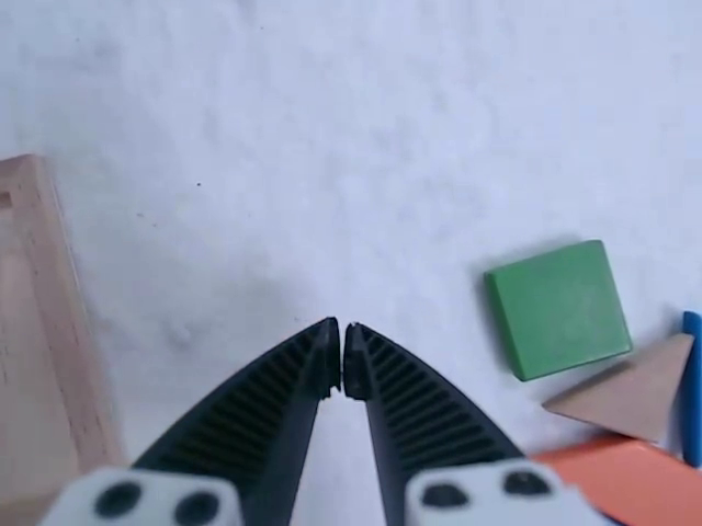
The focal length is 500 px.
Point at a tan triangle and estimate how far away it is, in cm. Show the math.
Pixel: (627, 399)
Edges: (615, 366), (652, 441)
Size in the image = sqrt((652 - 615)^2 + (441 - 366)^2) = 84 px
Physical size: about 2.7 cm
Depth = focal length * physical size / size in the image = 500 * 2.7 / 84 = 16.1 cm
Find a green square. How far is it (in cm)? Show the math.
Pixel: (556, 307)
Edges: (498, 327), (617, 293)
Size in the image = sqrt((617 - 498)^2 + (327 - 293)^2) = 124 px
Physical size: about 3.8 cm
Depth = focal length * physical size / size in the image = 500 * 3.8 / 124 = 15.3 cm
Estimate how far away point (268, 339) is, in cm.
17.3
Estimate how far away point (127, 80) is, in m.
0.17
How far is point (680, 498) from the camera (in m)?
0.16
